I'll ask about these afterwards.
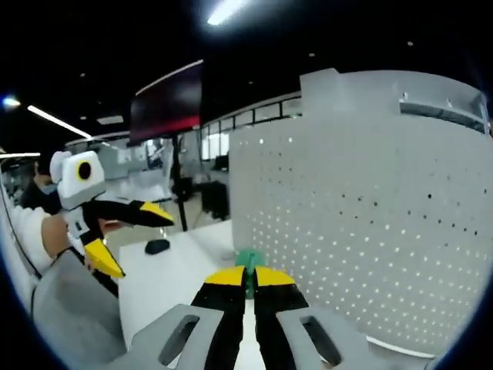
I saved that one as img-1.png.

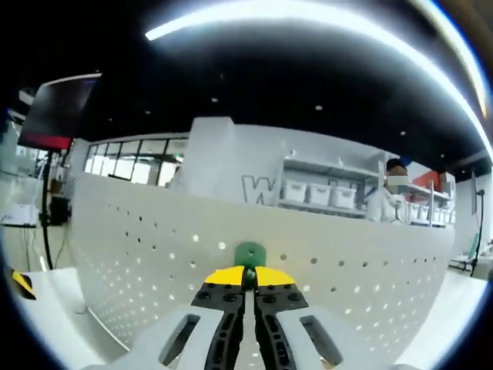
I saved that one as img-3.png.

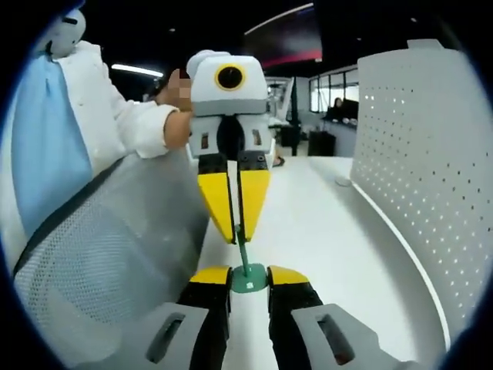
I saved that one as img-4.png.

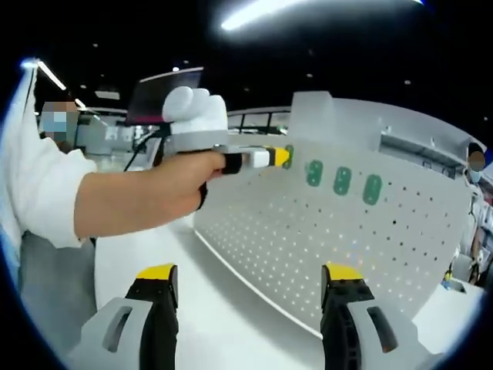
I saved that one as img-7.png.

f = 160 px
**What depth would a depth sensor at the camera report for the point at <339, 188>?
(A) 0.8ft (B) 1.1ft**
(A)

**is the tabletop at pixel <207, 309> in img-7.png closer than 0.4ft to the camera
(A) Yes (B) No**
(B)

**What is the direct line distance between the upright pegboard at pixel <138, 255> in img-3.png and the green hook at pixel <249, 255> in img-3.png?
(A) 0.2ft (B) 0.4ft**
(B)

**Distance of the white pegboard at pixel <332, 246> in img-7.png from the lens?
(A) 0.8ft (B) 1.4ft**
(A)

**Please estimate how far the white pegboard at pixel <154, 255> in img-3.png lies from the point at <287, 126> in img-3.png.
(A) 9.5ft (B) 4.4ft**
(A)

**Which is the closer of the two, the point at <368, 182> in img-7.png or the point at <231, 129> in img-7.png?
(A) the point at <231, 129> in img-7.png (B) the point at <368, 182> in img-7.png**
(B)

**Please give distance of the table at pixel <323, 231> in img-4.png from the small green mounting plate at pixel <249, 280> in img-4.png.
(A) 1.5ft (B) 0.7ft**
(B)

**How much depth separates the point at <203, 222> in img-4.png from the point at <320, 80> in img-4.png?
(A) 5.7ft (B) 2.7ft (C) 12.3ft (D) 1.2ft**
(C)

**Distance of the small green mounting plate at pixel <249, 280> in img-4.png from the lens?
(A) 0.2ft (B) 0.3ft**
(B)

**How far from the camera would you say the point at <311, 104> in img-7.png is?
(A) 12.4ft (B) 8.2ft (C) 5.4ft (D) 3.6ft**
(B)

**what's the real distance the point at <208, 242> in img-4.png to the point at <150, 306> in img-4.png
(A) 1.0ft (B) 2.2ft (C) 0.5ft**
(C)

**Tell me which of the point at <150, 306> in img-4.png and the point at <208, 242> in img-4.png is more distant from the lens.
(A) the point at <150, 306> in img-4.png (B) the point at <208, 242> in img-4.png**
(B)

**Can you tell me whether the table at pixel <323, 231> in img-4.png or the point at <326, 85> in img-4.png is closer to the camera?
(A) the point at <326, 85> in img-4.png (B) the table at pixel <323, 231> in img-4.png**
(B)

